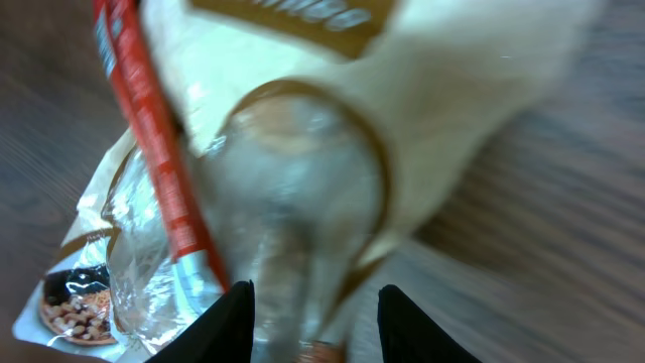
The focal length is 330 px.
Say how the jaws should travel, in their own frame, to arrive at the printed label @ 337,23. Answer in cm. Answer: right 0.5 cm, then up 7.3 cm, then forward 3.1 cm
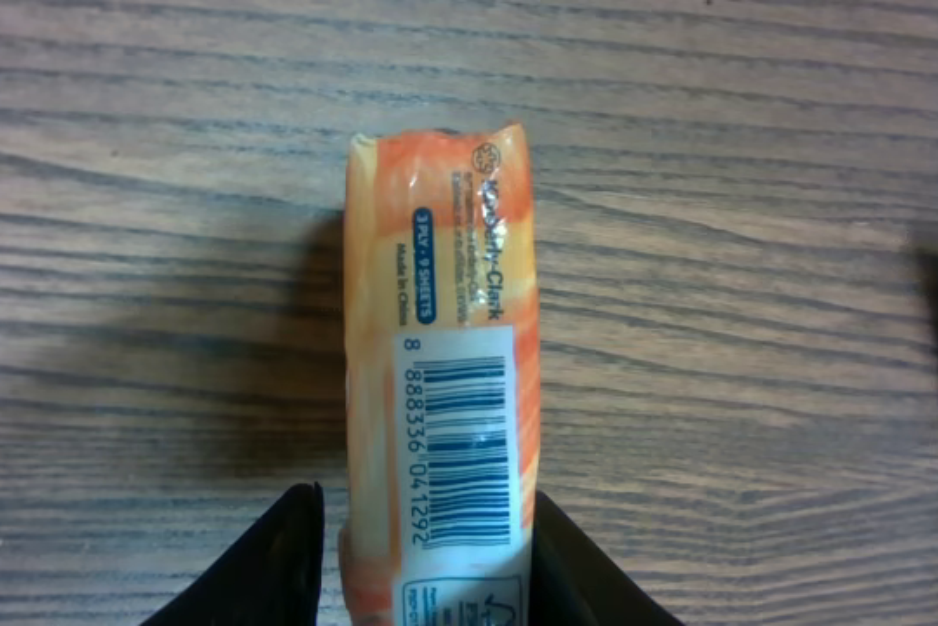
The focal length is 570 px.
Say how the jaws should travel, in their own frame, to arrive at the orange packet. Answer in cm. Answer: right 0.3 cm, then up 3.7 cm, then back 0.8 cm
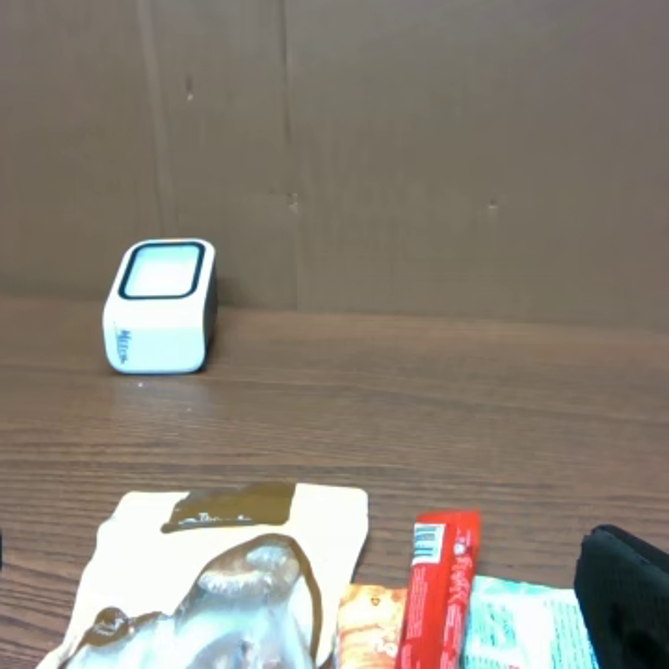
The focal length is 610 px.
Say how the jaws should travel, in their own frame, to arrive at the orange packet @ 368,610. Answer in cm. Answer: right 3.4 cm, then down 15.6 cm, then forward 12.4 cm
